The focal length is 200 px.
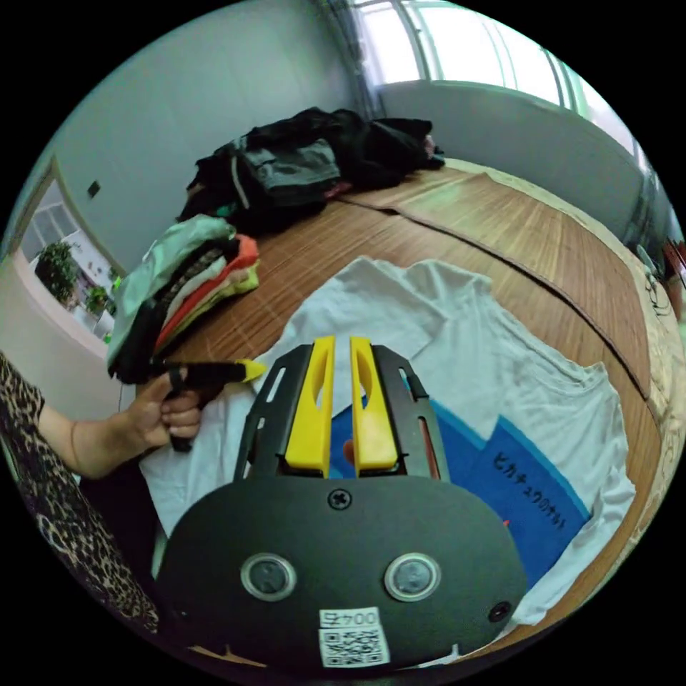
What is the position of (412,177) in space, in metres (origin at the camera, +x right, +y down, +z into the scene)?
(0.248, -0.630, 0.554)

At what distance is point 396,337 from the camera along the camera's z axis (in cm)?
24.5

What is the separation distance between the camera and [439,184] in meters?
0.50

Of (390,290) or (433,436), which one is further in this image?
(390,290)

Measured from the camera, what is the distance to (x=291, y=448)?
6.3 cm

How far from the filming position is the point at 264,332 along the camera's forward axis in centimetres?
30.0

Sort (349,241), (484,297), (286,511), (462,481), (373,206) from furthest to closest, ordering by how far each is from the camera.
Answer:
(373,206)
(349,241)
(484,297)
(462,481)
(286,511)

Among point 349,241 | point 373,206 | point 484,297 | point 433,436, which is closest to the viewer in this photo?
point 433,436

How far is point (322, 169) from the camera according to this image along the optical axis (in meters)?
0.44

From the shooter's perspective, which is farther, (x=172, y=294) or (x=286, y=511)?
(x=172, y=294)

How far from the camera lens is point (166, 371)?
0.548ft

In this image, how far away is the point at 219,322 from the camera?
0.34 meters

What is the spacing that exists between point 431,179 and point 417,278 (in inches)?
23.44

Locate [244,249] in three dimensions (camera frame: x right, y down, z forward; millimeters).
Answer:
(-200, -192, 335)

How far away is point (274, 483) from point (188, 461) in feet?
0.91

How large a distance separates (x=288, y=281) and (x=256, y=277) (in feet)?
0.28

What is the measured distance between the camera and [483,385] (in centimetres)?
19.1

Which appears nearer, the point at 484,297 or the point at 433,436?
the point at 433,436

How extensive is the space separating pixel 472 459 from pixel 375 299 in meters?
0.24

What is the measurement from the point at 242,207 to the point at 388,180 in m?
0.47

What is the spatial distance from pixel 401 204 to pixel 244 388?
54.8 centimetres

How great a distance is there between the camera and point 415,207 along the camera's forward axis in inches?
16.29

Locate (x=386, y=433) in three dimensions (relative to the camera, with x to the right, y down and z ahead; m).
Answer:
(0.015, 0.031, 0.068)
